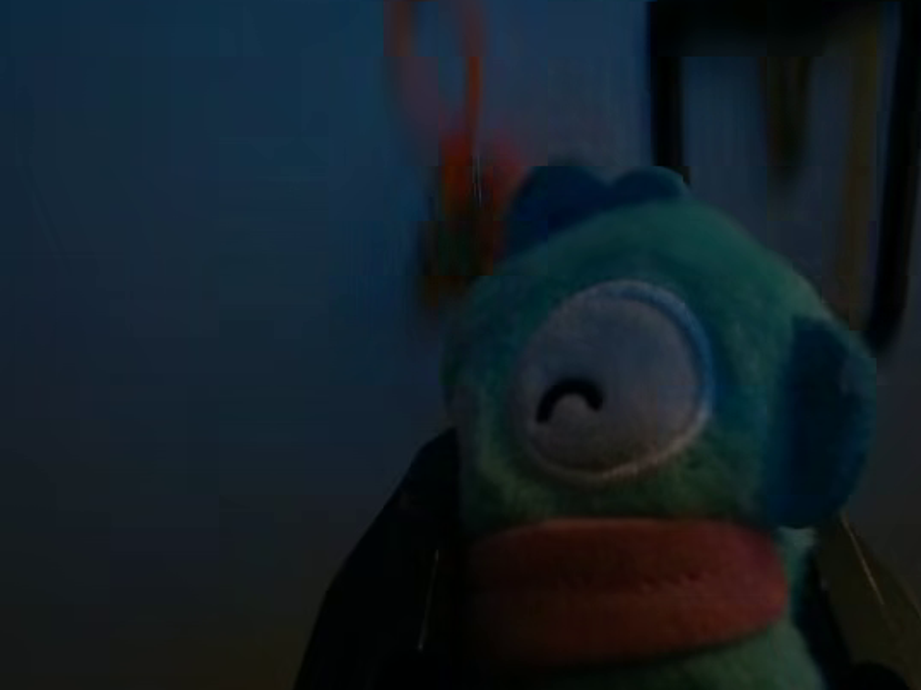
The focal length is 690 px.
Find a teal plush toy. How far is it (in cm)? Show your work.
Position in the image: (663, 401)
Endpoints: (463, 467), (860, 467)
Size in pixels = 860 − 463 = 397 px
True size ≈ 4.3 cm
Depth = focal length × true size ÷ size in pixels = 690 × 4.3 ÷ 397 = 7.5 cm
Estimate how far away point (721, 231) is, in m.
0.082
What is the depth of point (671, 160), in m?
0.181
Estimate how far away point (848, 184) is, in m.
0.191
